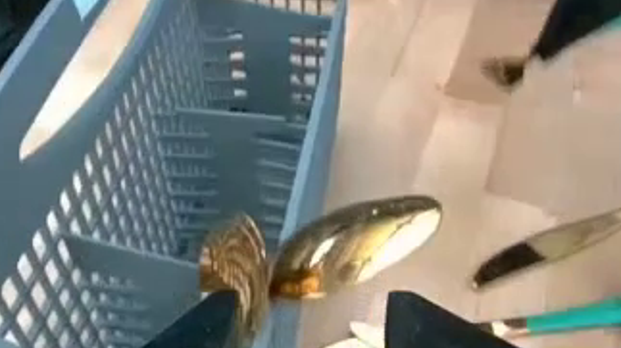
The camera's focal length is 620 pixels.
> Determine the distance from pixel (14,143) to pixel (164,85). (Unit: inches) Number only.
5.7
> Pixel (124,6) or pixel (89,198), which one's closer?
pixel (89,198)
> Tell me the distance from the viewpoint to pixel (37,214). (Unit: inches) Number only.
8.3
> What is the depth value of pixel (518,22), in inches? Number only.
24.2
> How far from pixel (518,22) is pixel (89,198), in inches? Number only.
19.1
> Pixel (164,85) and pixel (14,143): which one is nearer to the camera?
pixel (14,143)
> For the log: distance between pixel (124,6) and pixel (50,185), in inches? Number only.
18.6
